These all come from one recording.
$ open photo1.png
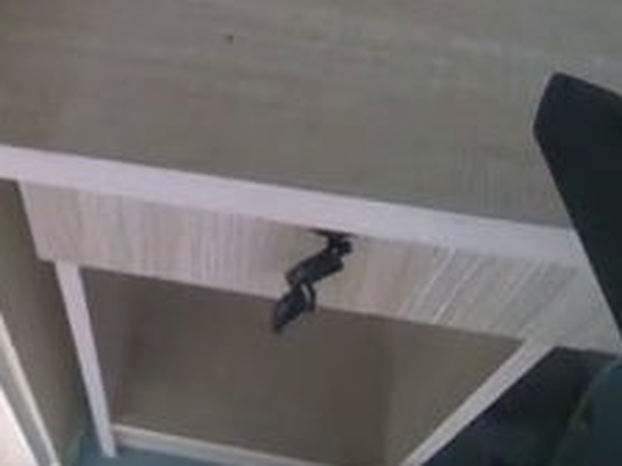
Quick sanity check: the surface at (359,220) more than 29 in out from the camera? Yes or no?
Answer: No.
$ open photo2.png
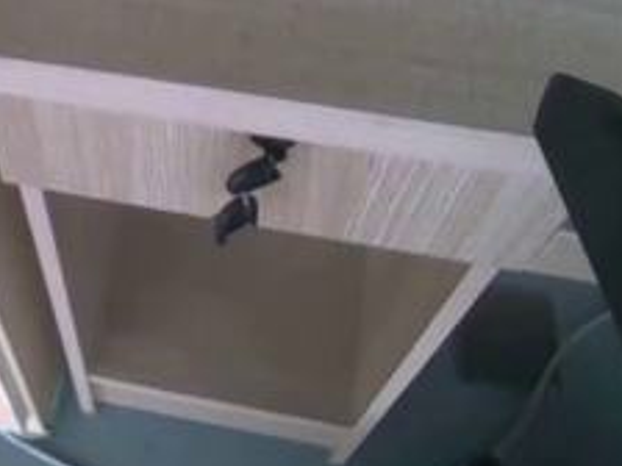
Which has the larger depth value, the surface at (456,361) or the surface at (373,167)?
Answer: surface at (456,361)
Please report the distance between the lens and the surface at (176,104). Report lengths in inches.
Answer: 15.3
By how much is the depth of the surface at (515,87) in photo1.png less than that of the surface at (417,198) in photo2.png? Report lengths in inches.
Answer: 2.8
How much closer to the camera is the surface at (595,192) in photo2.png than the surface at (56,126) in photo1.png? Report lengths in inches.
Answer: 9.2
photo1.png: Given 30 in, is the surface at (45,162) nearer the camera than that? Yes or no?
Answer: Yes.
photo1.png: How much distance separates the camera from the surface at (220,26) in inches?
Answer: 15.6
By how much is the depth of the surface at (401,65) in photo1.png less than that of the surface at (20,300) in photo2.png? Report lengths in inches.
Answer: 12.4
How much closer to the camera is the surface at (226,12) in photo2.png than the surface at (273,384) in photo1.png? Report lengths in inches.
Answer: 21.5
